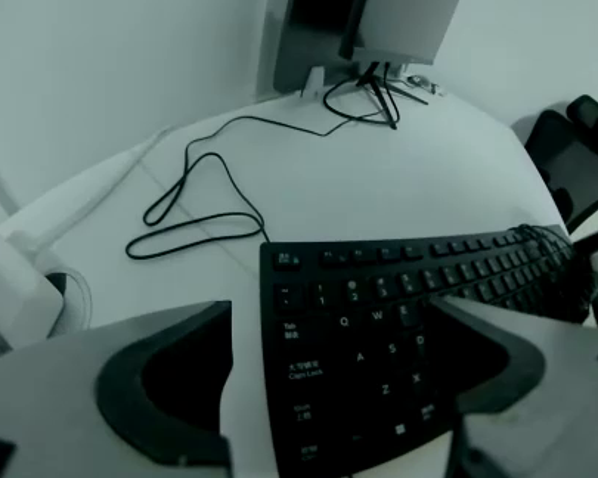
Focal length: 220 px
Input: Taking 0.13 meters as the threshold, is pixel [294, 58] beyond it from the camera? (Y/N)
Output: Y
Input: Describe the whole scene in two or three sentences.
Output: A white desk against a pale wall holds a black keyboard, a loose black cable and a screen on a stand at the back. The two jaws of a gripper reach in from the bottom of the view, and part of a black chair shows at the right.
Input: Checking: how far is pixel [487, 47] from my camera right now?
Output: I'd estimate 0.524 meters.
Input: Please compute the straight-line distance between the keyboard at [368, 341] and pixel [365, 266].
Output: About 0.048 meters.
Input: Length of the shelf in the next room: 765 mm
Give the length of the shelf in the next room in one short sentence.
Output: The shelf in the next room is 765 mm long.
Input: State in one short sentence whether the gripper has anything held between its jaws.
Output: The gripper doesn't appear to be holding anything between its open jaws.
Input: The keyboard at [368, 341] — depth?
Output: 0.123 meters or so.
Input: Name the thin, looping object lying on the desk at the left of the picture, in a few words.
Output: A black cable
